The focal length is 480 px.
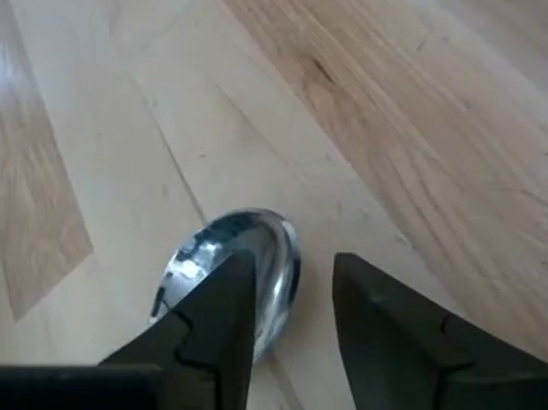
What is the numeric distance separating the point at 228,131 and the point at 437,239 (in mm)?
70

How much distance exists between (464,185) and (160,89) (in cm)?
10.7

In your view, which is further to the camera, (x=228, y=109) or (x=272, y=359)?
(x=228, y=109)

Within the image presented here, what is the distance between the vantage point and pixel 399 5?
0.130 m

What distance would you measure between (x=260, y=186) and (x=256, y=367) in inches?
1.93

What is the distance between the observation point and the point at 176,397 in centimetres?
3.9

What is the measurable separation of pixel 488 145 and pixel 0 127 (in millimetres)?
202

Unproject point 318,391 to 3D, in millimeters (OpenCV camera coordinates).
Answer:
(10, 44, 116)

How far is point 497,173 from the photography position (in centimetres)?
10.8

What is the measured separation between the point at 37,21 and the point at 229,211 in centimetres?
15.6

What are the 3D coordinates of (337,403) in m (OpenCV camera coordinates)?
(0.015, 0.046, 0.113)

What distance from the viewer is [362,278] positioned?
3.60 inches

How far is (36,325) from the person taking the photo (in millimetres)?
169

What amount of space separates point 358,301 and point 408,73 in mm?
66

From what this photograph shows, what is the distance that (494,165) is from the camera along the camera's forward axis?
0.109 m

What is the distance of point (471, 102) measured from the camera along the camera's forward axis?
0.115 meters

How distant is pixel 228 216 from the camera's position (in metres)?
0.135

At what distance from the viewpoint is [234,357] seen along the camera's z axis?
7.0cm

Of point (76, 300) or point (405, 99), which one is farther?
point (76, 300)

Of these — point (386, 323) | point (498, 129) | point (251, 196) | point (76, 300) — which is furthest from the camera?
point (76, 300)

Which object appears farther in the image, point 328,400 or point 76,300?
point 76,300

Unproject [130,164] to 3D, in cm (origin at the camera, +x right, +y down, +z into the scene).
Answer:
(-5.0, -1.4, 16.5)

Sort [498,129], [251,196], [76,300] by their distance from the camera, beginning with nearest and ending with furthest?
1. [498,129]
2. [251,196]
3. [76,300]
